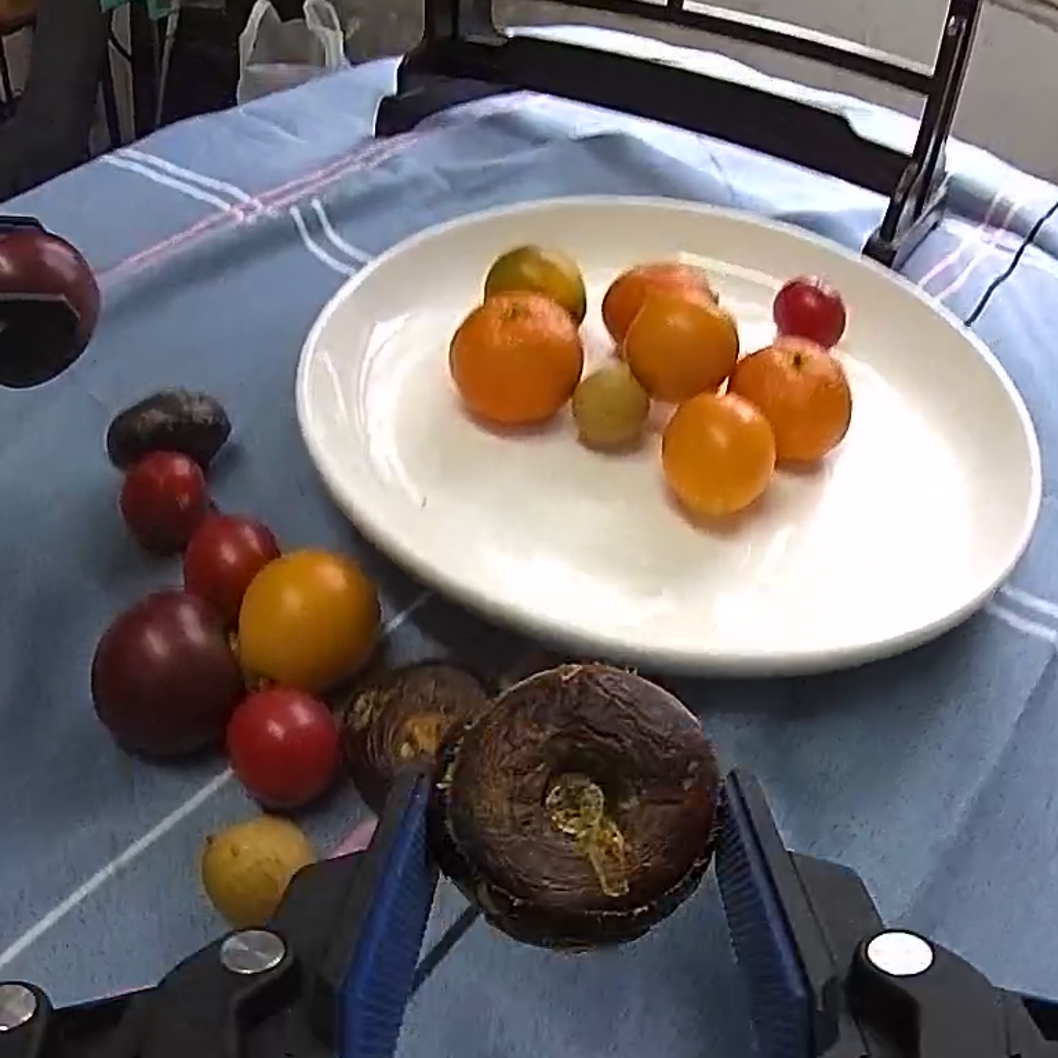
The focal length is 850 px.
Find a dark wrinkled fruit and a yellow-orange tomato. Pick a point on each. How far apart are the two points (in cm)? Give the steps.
Dark wrinkled fruit: pixel (170, 429), depth ≈ 24.4 cm
Yellow-orange tomato: pixel (308, 620), depth ≈ 20.0 cm
Difference in the image plane ≈ 8.5 cm
Depth difference = 24.4 - 20.0 = 4.4 cm
Distance = √(difference in the image plane² + depth difference²) = √(8.5² + 4.4²) = 9.6 cm
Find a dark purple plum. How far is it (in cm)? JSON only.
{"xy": [163, 675], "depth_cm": 18.3}
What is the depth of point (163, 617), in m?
0.19
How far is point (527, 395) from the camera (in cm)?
27.0
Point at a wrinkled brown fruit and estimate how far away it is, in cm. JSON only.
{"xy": [581, 820], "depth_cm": 10.9}
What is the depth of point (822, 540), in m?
0.26
